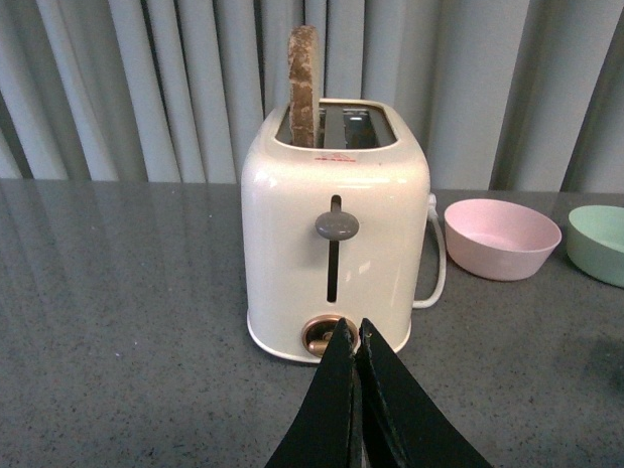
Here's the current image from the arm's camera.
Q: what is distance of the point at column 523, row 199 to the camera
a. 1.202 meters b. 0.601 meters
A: b. 0.601 meters
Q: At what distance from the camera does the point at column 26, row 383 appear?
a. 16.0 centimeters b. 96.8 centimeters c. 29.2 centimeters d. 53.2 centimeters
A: c. 29.2 centimeters
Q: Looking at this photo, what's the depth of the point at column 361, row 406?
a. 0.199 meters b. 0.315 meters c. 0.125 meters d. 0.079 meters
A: d. 0.079 meters
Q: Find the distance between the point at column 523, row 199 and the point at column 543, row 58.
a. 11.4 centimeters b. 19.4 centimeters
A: b. 19.4 centimeters
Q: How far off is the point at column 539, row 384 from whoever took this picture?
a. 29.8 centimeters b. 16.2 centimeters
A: a. 29.8 centimeters
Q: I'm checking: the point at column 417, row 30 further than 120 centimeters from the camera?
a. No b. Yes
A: a. No
